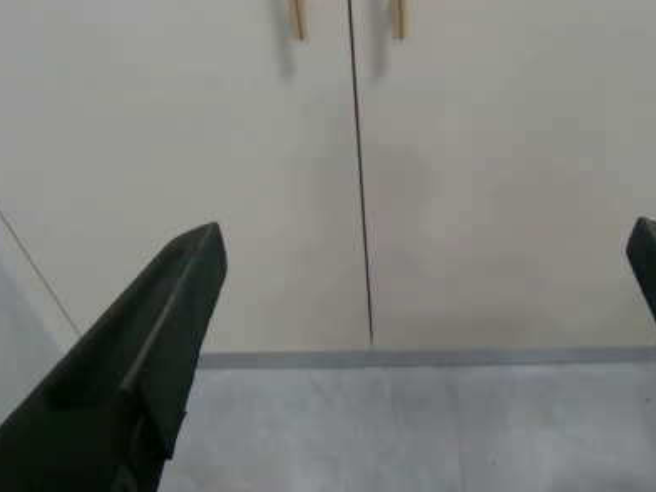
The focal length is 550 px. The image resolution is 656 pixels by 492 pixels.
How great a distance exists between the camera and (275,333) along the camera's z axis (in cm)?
74.3

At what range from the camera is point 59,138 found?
0.563 meters

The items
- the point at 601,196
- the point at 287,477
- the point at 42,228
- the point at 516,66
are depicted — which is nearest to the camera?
the point at 516,66

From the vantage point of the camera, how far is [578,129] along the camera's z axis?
50.2cm

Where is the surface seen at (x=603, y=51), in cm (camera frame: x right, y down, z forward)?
(23.7, -16.9, 45.0)

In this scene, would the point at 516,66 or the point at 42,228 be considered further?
the point at 42,228

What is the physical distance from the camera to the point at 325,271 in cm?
65.6

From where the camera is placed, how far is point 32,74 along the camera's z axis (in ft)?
1.706

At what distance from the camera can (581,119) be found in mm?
495

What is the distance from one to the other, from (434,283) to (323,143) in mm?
231

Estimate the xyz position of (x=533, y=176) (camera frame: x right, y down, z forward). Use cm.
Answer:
(21.0, -7.1, 54.2)

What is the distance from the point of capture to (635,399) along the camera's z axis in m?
0.771

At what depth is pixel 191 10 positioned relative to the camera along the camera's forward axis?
1.527ft

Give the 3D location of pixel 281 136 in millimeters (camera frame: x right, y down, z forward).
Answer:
(-43, -105, 537)

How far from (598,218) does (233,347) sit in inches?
19.68

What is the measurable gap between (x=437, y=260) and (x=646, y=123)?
10.29 inches

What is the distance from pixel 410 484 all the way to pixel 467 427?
0.394ft

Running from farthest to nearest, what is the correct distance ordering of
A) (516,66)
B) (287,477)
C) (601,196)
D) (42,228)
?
1. (287,477)
2. (42,228)
3. (601,196)
4. (516,66)

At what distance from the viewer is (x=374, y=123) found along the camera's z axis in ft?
1.699

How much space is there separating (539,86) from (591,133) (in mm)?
77

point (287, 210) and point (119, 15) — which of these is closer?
point (119, 15)

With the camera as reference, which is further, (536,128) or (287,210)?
(287,210)

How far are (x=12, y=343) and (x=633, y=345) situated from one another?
2.691ft
